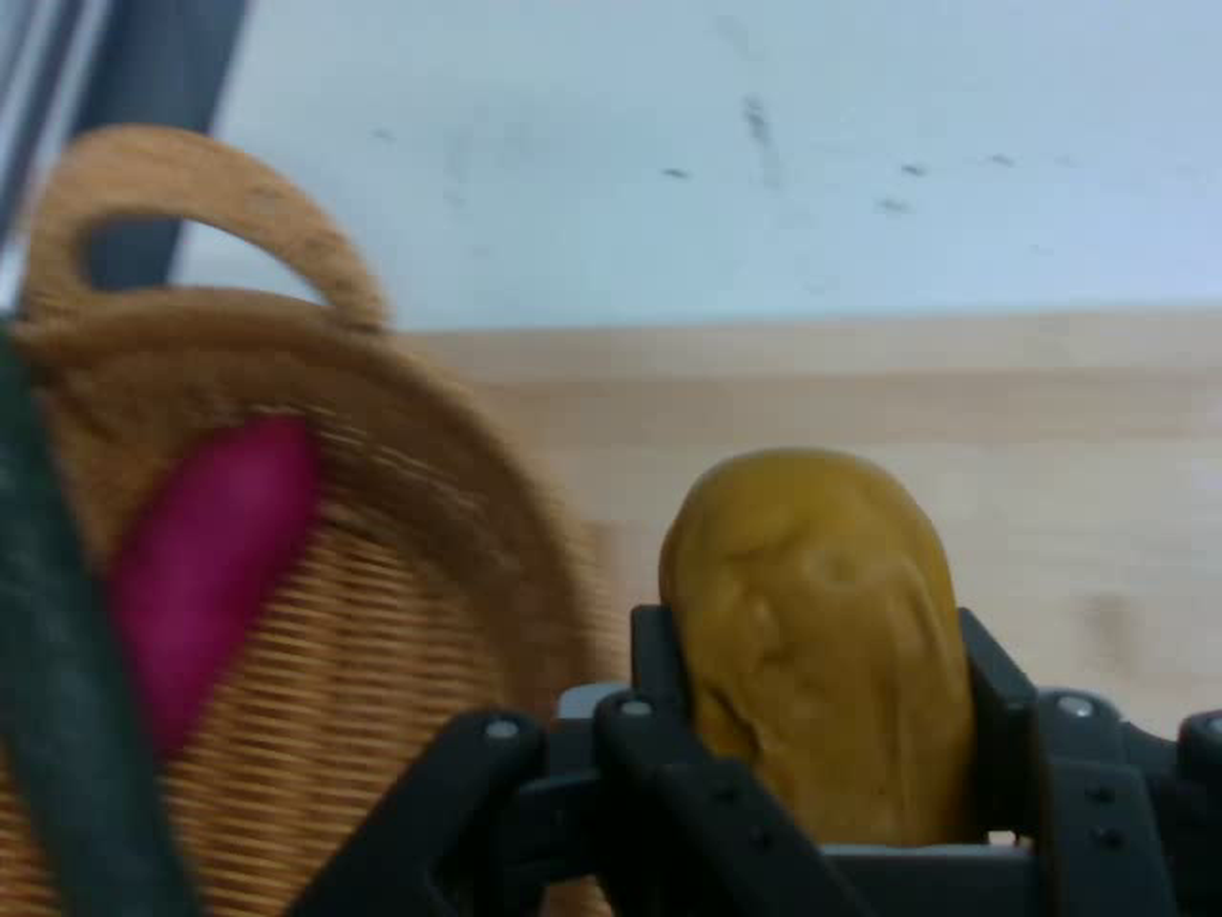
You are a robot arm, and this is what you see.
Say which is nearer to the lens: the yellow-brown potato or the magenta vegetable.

yellow-brown potato

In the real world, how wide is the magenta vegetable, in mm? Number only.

44

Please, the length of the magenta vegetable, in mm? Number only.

90

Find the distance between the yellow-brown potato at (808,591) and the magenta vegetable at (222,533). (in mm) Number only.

249

